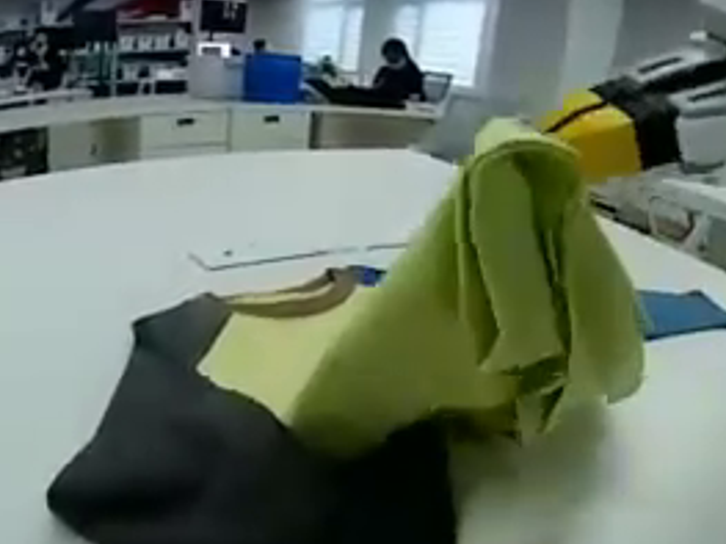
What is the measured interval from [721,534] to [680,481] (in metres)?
0.049

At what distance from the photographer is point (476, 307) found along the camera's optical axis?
22.1 cm

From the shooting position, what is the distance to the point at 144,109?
234.4 cm

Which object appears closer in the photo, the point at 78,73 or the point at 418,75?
the point at 418,75

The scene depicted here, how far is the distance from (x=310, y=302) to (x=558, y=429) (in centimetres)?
20.4

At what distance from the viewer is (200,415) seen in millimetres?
293

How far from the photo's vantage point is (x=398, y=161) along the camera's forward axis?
1.180 meters

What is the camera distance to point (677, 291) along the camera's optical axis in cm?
64.3

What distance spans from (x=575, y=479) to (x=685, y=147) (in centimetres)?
18.9

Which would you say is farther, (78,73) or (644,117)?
(78,73)

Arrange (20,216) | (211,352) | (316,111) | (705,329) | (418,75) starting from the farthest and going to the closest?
(418,75)
(316,111)
(20,216)
(705,329)
(211,352)

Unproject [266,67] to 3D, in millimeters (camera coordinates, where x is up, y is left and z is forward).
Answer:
(982, 444, 2619)

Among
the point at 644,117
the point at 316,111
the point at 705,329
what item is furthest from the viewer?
the point at 316,111

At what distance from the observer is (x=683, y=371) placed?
43.7 centimetres

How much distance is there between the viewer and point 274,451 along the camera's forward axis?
0.898 ft

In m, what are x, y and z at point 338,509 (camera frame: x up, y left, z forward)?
(-0.106, 0.011, 0.246)

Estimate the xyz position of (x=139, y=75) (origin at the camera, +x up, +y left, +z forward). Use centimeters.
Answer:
(221.4, 234.5, 573.1)

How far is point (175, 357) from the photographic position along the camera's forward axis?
1.141ft

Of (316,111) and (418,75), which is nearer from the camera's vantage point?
(316,111)

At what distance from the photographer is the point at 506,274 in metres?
0.213

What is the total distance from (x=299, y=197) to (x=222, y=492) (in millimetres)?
592

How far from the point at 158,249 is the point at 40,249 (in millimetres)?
138

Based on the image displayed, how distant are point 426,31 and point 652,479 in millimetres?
6181
